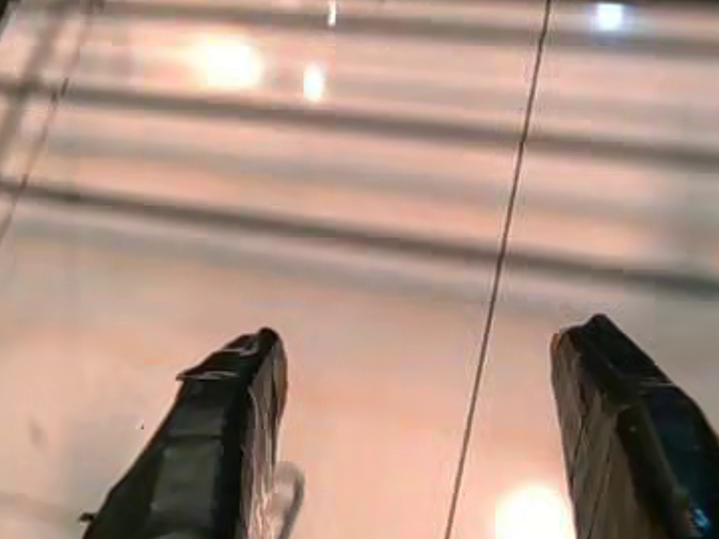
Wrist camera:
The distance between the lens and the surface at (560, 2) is 83.8 cm.
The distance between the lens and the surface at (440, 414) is 72.8 cm.
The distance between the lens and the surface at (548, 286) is 74.6 cm.
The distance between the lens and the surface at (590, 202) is 76.5 cm.
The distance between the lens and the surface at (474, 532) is 68.8 cm.
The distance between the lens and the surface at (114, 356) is 81.0 cm.
